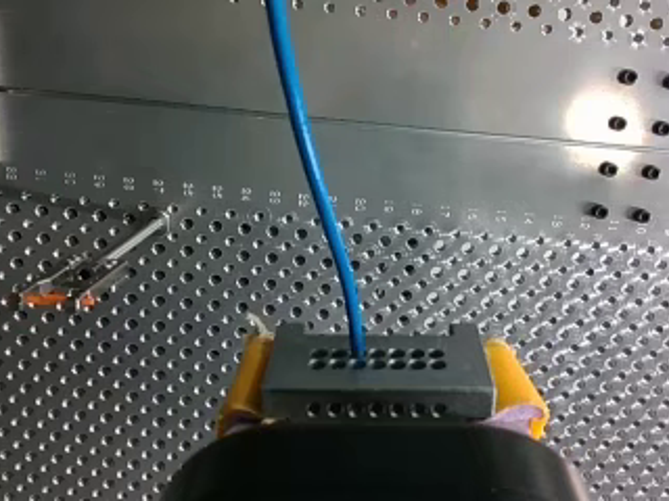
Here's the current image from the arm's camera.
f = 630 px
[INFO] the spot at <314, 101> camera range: 42.3 centimeters.
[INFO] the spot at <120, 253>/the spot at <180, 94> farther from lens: The spot at <180, 94>.
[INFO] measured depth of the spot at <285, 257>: 45.4 centimeters.
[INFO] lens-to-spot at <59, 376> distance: 48.7 centimeters.
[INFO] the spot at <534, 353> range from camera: 46.9 centimeters.
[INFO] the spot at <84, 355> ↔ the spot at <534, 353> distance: 33.8 centimeters.
